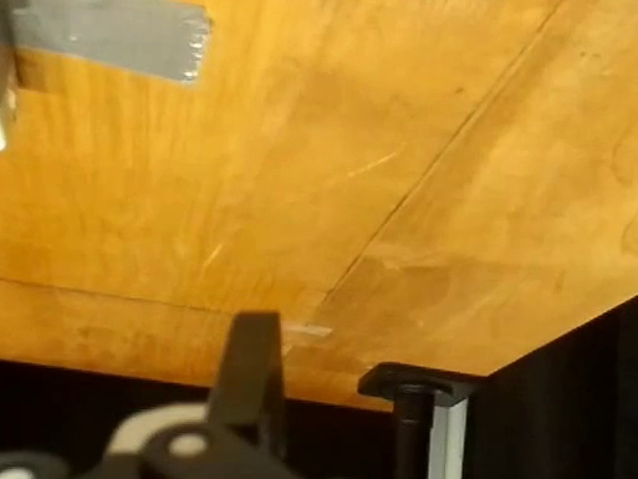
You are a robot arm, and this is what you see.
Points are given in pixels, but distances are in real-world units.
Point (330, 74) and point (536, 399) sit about 39 centimeters from each other.
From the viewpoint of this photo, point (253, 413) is 12 centimeters away.
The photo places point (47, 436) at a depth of 76 centimeters.
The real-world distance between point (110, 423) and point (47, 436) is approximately 5 centimeters.
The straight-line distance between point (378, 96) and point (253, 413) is 22 centimeters.
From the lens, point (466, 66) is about 30 centimeters away.
